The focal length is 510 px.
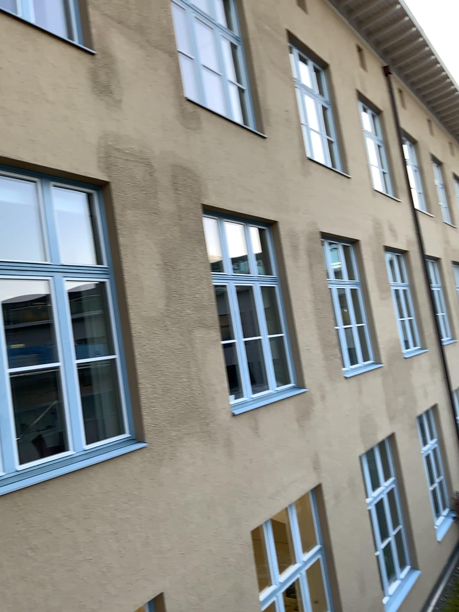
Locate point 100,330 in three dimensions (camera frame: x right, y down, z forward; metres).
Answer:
(-1.19, 0.28, 4.72)

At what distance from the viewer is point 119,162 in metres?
4.91

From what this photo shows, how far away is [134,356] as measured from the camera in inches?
188

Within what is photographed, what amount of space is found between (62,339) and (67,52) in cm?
262

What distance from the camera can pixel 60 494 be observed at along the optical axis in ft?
12.7

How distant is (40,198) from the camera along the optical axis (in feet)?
14.2

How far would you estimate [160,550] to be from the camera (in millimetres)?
4523

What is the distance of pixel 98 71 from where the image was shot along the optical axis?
4.88m

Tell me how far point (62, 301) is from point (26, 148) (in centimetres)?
128

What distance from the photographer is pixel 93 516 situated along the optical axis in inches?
160

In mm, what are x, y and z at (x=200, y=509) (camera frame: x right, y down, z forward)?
(-269, 2045, 4957)

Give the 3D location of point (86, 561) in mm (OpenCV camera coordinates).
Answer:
(-1096, 2021, 3918)

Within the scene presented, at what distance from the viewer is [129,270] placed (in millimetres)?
4863

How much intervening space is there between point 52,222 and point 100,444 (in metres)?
1.96

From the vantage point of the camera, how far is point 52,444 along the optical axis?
159 inches
